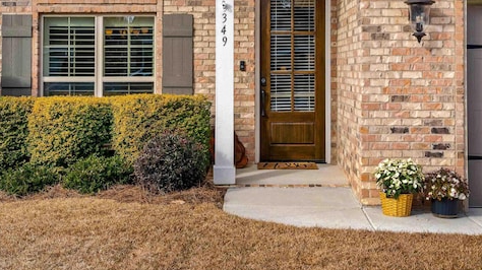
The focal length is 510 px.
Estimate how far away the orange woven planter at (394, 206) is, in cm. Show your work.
Endpoints: (380, 204), (412, 204)
Physical size ≈ 28.7 cm
Size in pixels = 412 − 380 = 32 px
Depth = focal length × physical size / size in pixels = 510 × 28.7 / 32 = 457.4 cm
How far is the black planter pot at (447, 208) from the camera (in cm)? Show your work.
Endpoints: (430, 207), (459, 207)
Physical size ≈ 26.5 cm
Size in pixels = 459 − 430 = 29 px
Depth = focal length × physical size / size in pixels = 510 × 26.5 / 29 = 466.0 cm
